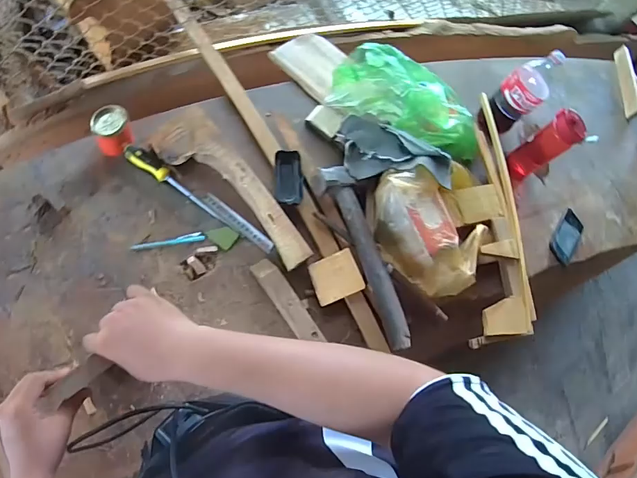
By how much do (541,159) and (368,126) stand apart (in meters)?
0.448

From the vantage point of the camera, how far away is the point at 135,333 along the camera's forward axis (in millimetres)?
380

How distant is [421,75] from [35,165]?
0.877m

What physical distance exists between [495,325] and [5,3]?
64.77 inches

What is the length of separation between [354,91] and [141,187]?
489 mm

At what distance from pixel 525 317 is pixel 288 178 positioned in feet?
1.861

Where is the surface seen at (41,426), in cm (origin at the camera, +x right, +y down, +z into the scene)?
(-28.3, 19.4, 34.5)

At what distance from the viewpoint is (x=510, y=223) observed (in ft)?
2.925

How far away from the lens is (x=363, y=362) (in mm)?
369

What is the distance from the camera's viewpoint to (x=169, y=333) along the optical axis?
383 millimetres

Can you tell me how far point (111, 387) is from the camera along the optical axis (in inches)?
26.50

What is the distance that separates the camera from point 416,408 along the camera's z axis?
0.328 m

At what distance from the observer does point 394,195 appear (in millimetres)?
786

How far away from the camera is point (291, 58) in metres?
0.919

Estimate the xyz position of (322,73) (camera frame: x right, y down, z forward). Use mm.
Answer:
(23, -378, 931)

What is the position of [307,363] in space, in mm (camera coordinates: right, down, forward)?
(-8, 112, 376)

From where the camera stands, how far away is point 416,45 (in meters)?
1.145

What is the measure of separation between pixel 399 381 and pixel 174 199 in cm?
57.4
